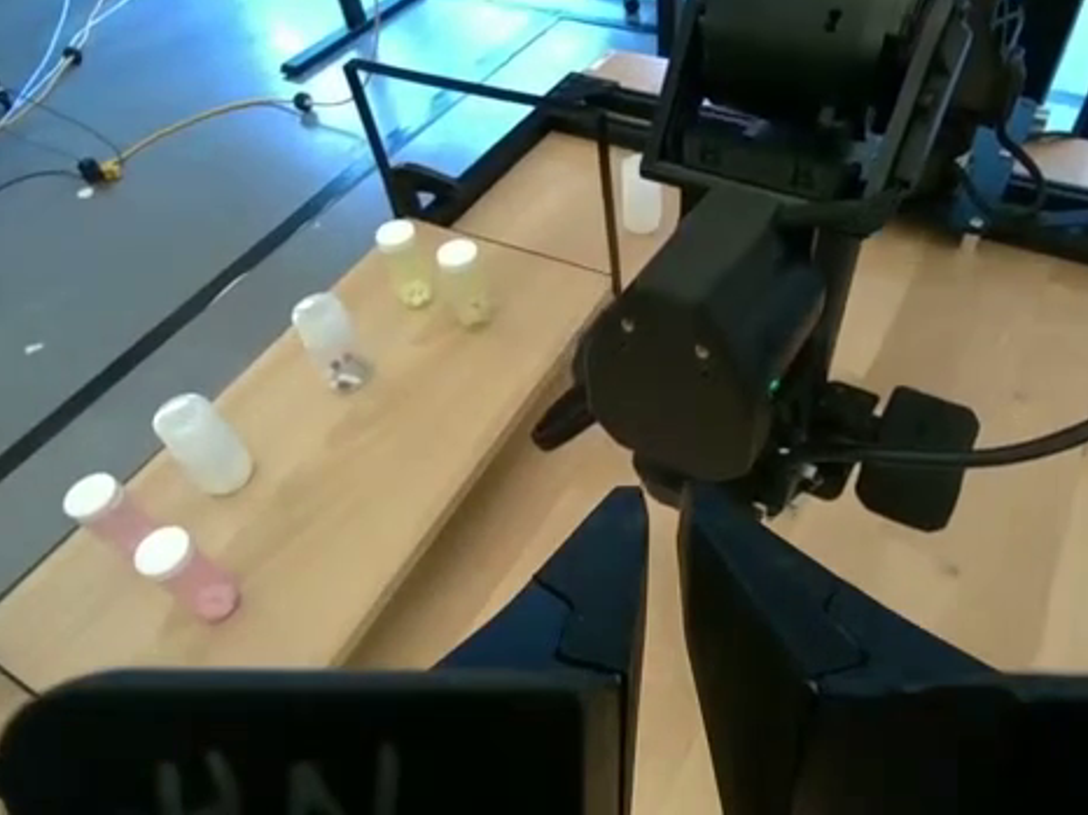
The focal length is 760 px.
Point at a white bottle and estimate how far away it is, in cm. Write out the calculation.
Pixel: (197, 437)
Endpoints: (169, 400), (237, 489)
Size in pixels = √((237 - 169)² + (489 - 400)²) = 112 px
True size ≈ 6.7 cm
Distance from the camera = focal length × true size / size in pixels = 760 × 6.7 / 112 = 45.5 cm
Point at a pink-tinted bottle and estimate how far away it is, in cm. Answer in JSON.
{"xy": [171, 561], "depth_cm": 36.4}
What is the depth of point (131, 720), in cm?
3.5
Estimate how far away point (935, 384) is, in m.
0.527
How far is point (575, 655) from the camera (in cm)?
6.1
